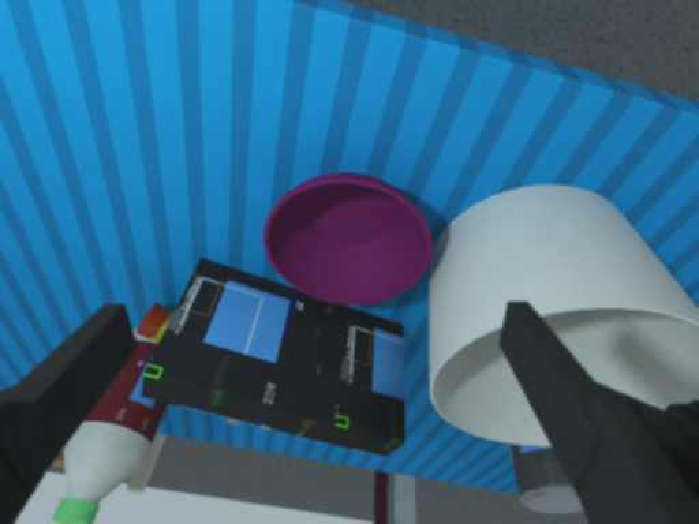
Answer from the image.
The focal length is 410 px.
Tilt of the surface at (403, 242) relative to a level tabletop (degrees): 52 degrees
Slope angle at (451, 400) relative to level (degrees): 88 degrees
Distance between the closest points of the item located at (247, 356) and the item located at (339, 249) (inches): 1.8 inches
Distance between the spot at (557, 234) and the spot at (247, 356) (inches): 8.6 inches
